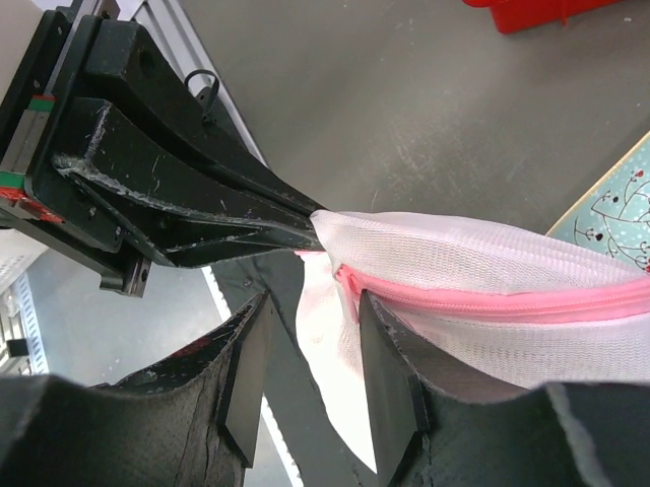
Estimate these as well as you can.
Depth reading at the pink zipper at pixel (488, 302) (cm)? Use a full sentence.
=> The distance between the camera and the pink zipper at pixel (488, 302) comes out to 12.8 cm.
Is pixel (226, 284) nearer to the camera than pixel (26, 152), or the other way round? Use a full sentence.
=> Of the two, pixel (26, 152) and pixel (226, 284), the one nearest the camera is pixel (26, 152).
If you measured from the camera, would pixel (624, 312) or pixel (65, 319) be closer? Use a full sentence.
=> Out of pixel (624, 312) and pixel (65, 319), closest to the camera is pixel (624, 312).
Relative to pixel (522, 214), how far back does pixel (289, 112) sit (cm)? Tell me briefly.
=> Relative to pixel (522, 214), pixel (289, 112) is further back by 11.8 cm.
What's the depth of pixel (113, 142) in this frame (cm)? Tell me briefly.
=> Measured from the camera, pixel (113, 142) is 11.0 cm away.
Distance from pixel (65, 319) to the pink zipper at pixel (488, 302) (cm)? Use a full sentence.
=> The straight-line distance between the pink zipper at pixel (488, 302) and pixel (65, 319) is 62.2 cm.
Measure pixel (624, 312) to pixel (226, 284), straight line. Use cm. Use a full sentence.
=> A string stretched from pixel (624, 312) to pixel (226, 284) would measure 35.7 cm.
